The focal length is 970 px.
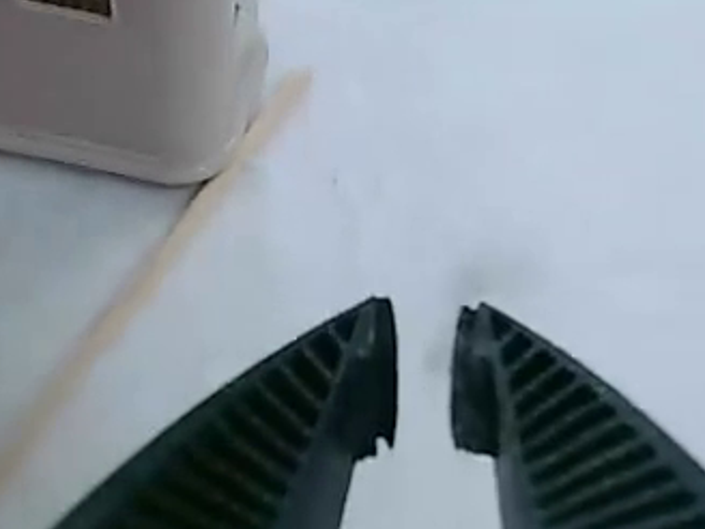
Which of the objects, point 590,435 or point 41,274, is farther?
point 41,274

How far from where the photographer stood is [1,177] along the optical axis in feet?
0.929

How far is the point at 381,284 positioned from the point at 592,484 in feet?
0.603

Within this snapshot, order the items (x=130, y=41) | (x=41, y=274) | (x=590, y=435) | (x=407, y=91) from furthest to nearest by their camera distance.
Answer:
(x=407, y=91), (x=41, y=274), (x=130, y=41), (x=590, y=435)

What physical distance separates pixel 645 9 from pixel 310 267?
169mm

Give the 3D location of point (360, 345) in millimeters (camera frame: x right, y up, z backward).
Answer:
(1, -10, -126)

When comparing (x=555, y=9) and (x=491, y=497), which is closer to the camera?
(x=491, y=497)

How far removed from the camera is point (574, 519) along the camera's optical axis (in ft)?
0.305

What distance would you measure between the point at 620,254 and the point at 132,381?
0.146 meters

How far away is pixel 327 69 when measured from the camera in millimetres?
318

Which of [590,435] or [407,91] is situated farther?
[407,91]

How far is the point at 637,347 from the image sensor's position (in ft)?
0.913

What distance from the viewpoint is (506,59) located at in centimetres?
32.9

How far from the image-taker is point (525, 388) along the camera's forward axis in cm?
11.5

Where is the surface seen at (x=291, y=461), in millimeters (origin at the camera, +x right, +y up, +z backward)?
(-6, -21, -105)

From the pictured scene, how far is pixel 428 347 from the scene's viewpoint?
0.271 m

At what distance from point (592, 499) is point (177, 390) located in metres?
0.177

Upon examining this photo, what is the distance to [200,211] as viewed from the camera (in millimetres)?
284

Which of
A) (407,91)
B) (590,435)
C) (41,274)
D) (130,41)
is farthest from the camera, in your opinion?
(407,91)

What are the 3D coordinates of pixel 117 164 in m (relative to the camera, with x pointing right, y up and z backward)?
(-0.064, 0.028, -0.275)

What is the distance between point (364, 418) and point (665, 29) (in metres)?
0.267

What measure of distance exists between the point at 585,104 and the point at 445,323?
0.329 feet

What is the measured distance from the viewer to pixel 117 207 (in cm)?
28.3
